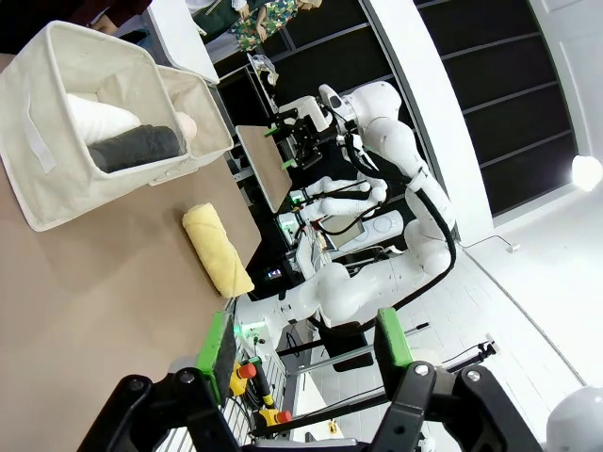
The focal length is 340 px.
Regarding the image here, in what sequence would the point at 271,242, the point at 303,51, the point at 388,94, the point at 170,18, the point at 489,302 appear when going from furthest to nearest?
the point at 303,51, the point at 489,302, the point at 271,242, the point at 170,18, the point at 388,94

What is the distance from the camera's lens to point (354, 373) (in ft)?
9.765

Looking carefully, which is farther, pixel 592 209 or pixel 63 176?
pixel 592 209

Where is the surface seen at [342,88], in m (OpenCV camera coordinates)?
(0.508, -1.743, 3.905)

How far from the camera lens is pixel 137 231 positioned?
21.50 inches

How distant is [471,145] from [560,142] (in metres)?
1.588

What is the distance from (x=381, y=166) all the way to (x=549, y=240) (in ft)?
12.812

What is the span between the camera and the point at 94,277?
410 millimetres

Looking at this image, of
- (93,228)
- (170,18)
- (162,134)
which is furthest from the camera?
(170,18)

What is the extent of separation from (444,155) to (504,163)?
95.8 cm

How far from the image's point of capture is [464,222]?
423.8 centimetres

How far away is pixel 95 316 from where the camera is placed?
0.385 metres

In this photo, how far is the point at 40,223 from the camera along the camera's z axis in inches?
13.08

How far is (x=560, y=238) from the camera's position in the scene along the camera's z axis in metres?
3.337

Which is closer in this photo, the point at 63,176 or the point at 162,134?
the point at 63,176

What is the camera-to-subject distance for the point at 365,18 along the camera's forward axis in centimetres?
355.0

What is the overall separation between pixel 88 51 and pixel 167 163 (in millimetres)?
218

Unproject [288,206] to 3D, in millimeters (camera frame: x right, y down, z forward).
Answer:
(-81, -165, 2299)

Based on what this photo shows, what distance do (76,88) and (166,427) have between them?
22.82 inches

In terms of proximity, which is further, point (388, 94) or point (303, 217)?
point (303, 217)

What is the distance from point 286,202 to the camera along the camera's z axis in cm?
234.6

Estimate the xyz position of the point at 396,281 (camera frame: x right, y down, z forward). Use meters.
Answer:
(0.282, 0.148, 0.979)

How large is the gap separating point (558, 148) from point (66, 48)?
17.799ft
